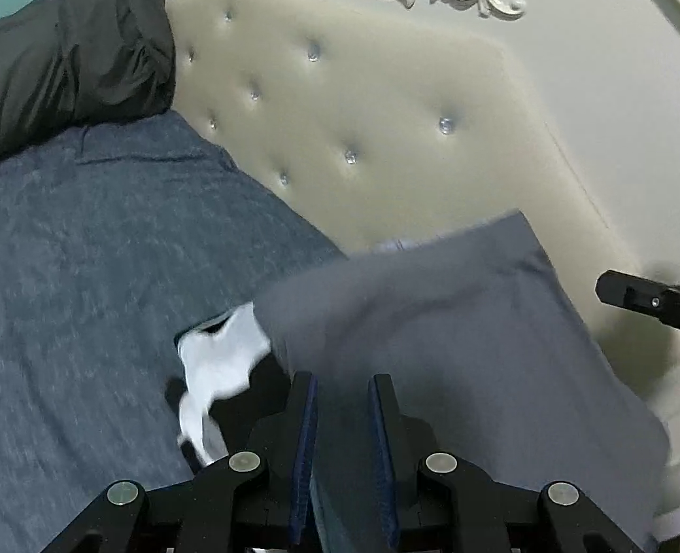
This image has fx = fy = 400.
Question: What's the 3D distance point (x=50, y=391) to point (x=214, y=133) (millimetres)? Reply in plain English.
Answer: The Euclidean distance from point (x=50, y=391) to point (x=214, y=133) measures 478 millimetres.

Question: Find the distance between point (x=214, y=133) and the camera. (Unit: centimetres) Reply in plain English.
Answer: Point (x=214, y=133) sits 62.4 centimetres from the camera.

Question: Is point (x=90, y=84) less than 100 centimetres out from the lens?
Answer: Yes.

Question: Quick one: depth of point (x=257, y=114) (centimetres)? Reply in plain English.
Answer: The distance from the camera to point (x=257, y=114) is 53.8 centimetres.

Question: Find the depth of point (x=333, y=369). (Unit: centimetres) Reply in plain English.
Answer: Along the camera's viewing axis, point (x=333, y=369) is 15.4 centimetres out.

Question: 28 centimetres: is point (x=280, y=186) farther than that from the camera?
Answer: Yes.

